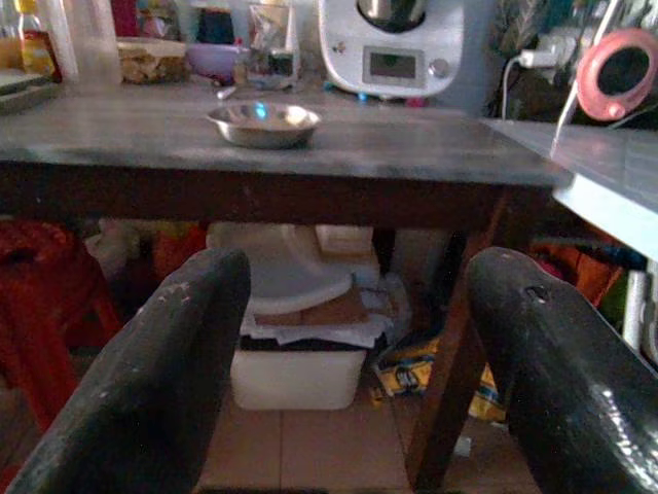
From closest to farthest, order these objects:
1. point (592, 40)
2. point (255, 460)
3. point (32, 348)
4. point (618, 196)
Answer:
point (618, 196)
point (32, 348)
point (592, 40)
point (255, 460)

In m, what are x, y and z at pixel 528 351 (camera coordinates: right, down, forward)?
(0.033, 0.017, 0.069)

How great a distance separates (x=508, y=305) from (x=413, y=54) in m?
0.804

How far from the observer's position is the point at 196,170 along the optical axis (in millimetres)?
422

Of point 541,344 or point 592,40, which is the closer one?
point 541,344

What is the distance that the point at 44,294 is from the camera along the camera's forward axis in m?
0.596

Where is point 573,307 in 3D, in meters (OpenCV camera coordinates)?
(0.041, 0.010, 0.070)

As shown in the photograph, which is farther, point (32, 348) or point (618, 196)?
point (32, 348)

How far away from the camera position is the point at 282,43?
0.895 meters

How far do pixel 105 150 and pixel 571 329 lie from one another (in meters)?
0.434

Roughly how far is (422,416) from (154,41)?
0.853 meters

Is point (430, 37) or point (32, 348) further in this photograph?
point (430, 37)

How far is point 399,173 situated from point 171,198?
247mm

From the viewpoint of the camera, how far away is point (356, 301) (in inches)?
36.39

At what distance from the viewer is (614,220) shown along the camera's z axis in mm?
422

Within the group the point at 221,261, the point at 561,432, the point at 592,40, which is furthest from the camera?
the point at 592,40

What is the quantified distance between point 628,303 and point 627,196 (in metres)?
0.204

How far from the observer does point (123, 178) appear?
42.8cm

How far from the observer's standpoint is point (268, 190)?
454 mm

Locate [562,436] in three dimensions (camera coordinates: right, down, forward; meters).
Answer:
(0.034, 0.028, 0.061)

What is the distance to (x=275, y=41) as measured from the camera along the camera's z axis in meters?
0.892

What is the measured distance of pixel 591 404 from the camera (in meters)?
0.057

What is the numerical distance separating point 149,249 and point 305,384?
51.0cm
